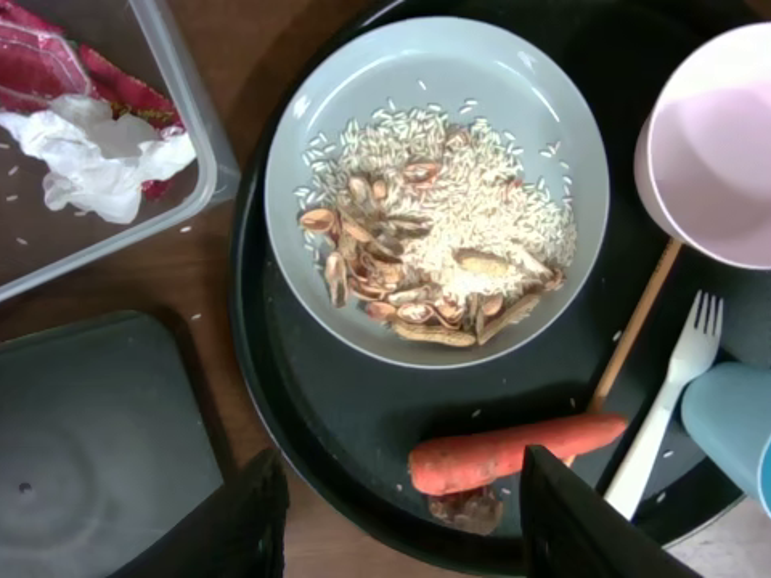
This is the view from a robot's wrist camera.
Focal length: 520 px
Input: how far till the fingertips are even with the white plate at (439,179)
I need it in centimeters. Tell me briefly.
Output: 21.0 cm in the pointing direction.
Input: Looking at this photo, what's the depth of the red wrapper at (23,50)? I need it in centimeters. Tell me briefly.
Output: It's roughly 26.4 cm from the lens.
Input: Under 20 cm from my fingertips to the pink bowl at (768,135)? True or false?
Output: false
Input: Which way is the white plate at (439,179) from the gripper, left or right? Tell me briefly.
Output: Right, I think.
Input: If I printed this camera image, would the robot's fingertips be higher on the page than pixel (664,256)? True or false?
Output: False.
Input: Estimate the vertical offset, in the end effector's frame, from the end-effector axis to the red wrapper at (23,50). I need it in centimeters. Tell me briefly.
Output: 6.6 cm up in the tool frame.
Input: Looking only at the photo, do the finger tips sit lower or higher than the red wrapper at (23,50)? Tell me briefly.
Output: The finger tips are lower in the photo.
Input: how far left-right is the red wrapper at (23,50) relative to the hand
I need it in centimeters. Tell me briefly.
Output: Just about 19.7 cm to the left.
